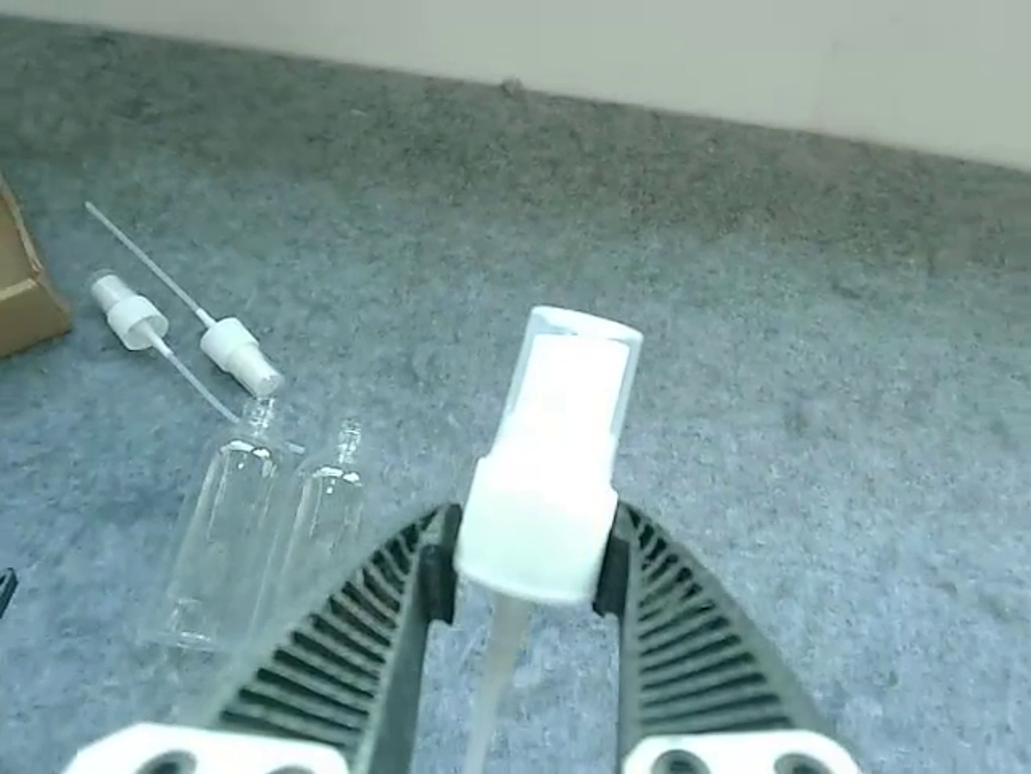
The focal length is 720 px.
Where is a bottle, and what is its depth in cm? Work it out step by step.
Location: (213, 603)
Opposite edges: (200, 649), (264, 399)
Apparent size = √((264 - 200)² + (649 - 399)²) = 258 px
Real size ≈ 11.9 cm
Distance from the camera = focal length × real size / apparent size = 720 × 11.9 / 258 = 33.2 cm
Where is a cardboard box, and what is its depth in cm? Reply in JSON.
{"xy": [34, 313], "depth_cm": 34.7}
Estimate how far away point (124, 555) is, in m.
0.325
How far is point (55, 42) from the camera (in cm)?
45.8
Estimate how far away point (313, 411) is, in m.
0.367
